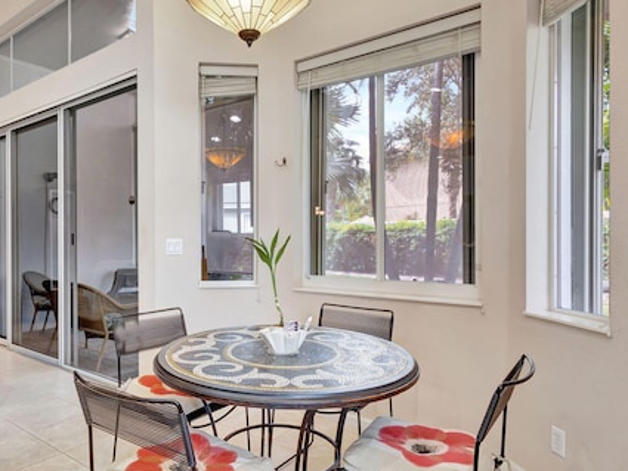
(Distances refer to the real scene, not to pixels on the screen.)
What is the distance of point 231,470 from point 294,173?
2288mm

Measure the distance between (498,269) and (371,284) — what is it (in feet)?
2.71

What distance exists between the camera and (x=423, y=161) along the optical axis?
9.98 feet

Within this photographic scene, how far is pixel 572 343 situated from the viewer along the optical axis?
226cm

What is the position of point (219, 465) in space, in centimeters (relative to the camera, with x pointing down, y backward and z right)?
(76, -147, -31)

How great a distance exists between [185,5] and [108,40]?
0.91 metres

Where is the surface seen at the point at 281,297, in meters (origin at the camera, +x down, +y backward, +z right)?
(0.47, -3.42, -0.26)

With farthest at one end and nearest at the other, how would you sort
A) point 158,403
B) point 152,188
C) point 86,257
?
point 86,257
point 152,188
point 158,403

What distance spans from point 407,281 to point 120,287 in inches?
93.3

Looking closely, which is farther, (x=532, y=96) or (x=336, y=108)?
(x=336, y=108)

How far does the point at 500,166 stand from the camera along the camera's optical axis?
2.66 meters

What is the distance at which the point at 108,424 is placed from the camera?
4.33 ft

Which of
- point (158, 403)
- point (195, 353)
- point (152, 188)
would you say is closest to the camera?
point (158, 403)

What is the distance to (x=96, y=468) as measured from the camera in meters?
2.33

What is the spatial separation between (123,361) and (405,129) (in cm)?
290

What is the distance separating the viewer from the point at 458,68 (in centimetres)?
292

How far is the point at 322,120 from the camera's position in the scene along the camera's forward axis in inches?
135

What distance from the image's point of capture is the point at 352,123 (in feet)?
10.9

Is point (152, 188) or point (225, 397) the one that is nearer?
point (225, 397)

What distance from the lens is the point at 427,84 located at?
3024 millimetres

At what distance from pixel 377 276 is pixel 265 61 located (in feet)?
5.92

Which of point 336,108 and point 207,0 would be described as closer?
point 207,0

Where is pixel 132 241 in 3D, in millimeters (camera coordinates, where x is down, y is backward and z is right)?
(50, -3656, -1521)
